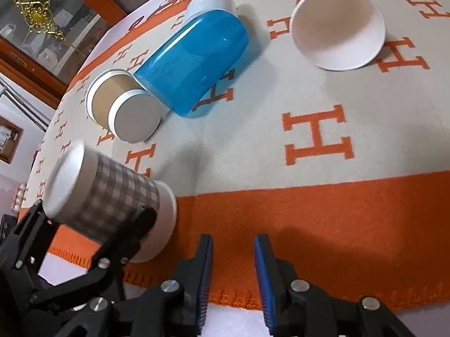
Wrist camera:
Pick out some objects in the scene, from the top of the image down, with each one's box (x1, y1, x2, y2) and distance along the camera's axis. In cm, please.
blue plastic bottle: [134, 10, 249, 116]; 18.1 cm
white paper cup: [85, 69, 161, 143]; 20.2 cm

